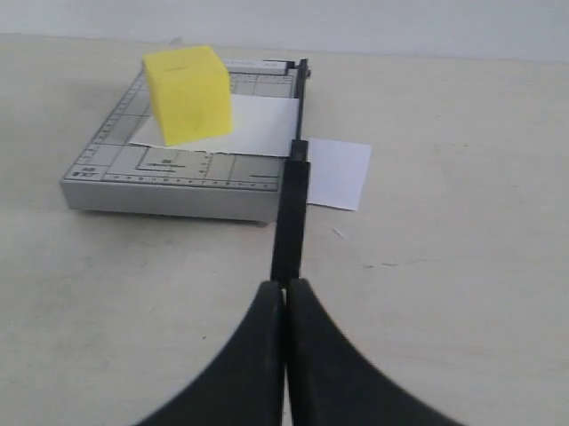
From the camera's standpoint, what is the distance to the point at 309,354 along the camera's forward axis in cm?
8.0

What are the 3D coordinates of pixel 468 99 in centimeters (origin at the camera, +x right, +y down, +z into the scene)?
(22.9, -11.6, 54.4)

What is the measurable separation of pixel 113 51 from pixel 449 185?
0.503m

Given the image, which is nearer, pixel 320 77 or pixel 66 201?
pixel 66 201

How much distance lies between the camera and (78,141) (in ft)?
1.508

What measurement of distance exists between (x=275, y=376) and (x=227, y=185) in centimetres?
27.9

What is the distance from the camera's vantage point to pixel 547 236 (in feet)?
1.191

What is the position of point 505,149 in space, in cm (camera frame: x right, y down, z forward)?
(23.2, -4.6, 46.1)

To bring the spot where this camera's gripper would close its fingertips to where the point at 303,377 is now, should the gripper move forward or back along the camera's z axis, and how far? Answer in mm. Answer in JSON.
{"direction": "back", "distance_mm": 45}

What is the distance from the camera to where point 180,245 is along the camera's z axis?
34.9 centimetres

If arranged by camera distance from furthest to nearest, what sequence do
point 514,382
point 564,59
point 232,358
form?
point 564,59 > point 514,382 > point 232,358

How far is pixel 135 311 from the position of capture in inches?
11.86

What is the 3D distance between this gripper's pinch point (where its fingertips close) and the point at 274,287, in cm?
1.3

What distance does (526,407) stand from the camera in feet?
0.838

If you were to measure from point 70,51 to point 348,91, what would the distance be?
40.3 cm

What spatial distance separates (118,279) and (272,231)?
4.83 inches

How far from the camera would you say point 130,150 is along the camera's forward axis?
1.268 ft

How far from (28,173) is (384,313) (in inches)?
13.56

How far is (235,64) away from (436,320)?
35.9cm

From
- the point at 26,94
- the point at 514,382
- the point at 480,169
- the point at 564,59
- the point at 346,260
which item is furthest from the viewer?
the point at 564,59

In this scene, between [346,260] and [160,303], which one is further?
[346,260]

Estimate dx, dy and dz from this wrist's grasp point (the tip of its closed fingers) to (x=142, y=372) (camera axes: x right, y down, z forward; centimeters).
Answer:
(-8.5, 7.7, 14.8)

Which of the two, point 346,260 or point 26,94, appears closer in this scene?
point 346,260

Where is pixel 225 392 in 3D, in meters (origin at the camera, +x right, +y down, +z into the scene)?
(-0.009, 0.031, 0.068)

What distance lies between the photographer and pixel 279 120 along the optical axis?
0.424 metres

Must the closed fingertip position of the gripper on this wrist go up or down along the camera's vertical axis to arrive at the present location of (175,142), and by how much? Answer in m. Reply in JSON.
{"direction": "up", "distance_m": 0.077}

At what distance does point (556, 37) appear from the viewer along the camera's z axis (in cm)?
60.2
